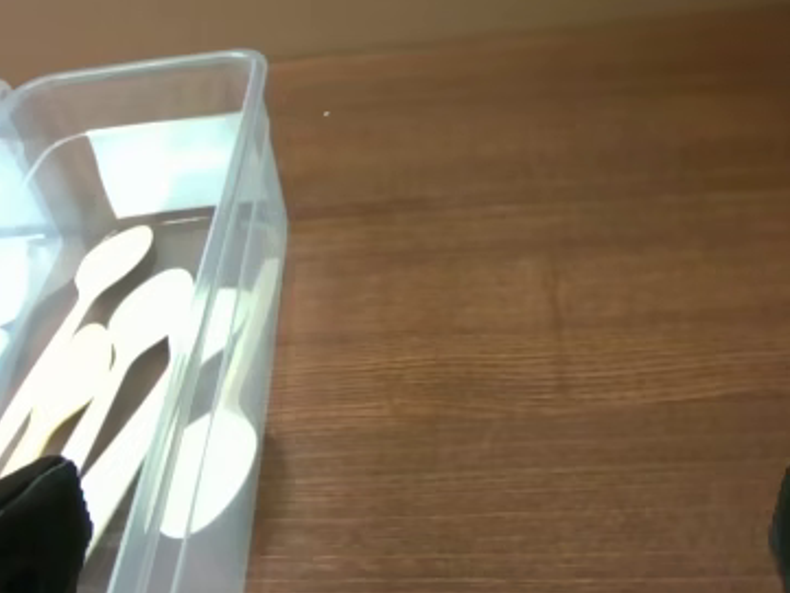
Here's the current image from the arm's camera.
How far away from the viewer does the spoon located at column 121, row 250 sit?
The spoon located at column 121, row 250 lies at roughly 38.9 cm from the camera.
Is the spoon located at column 121, row 250 left or right of the gripper, and by how much?
The lateral offset of the spoon located at column 121, row 250 from the gripper fingertips is 17.1 cm left.
